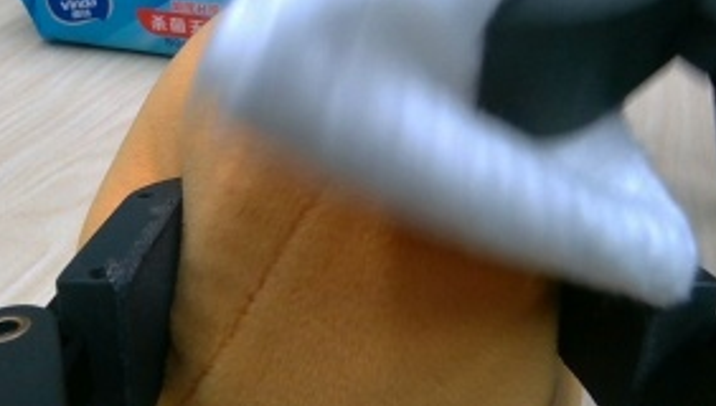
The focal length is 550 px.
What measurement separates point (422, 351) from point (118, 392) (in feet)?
0.13

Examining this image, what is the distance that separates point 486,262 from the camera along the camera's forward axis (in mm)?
76

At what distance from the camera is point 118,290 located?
6.5 centimetres

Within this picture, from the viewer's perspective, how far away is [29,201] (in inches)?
8.09

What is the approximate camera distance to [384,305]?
74mm

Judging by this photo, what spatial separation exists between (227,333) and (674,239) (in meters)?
0.06

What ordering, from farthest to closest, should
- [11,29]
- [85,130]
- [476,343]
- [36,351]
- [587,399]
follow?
[11,29] > [85,130] > [587,399] > [476,343] > [36,351]

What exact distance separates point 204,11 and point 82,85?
0.236 feet

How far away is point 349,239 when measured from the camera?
0.07 m

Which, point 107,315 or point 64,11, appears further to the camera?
point 64,11

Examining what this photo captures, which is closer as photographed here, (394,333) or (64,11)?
(394,333)

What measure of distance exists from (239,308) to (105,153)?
18.4cm

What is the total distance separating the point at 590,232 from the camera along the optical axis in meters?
0.08

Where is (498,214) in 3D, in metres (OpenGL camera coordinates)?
(0.018, -0.001, -0.074)

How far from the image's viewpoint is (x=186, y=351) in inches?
3.10

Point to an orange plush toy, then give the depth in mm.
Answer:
(344, 343), 74 mm

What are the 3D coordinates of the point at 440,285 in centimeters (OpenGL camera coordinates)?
(1.1, -1.1, -7.5)

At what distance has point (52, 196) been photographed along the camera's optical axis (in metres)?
0.21
